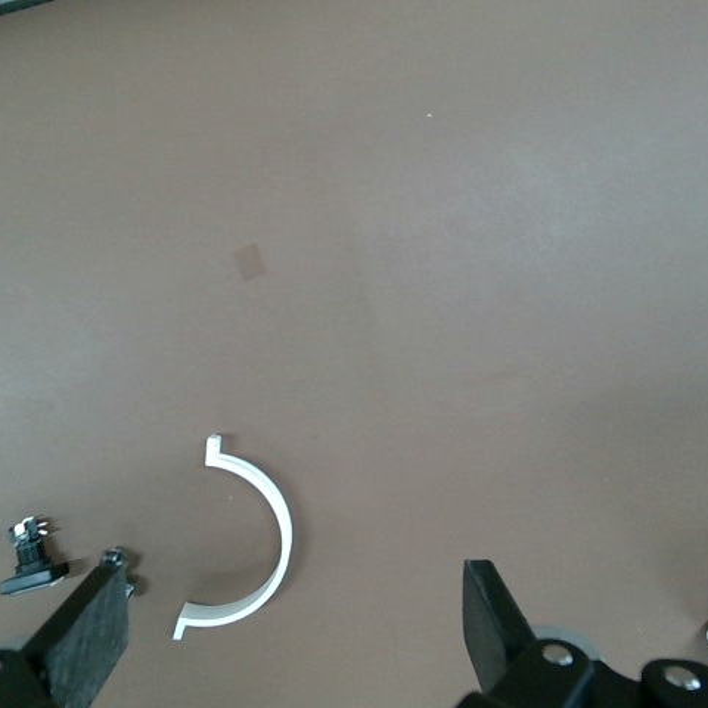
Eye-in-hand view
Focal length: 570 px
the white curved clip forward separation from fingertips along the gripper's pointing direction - 14 in
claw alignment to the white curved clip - Left by 5 in, down by 8 in
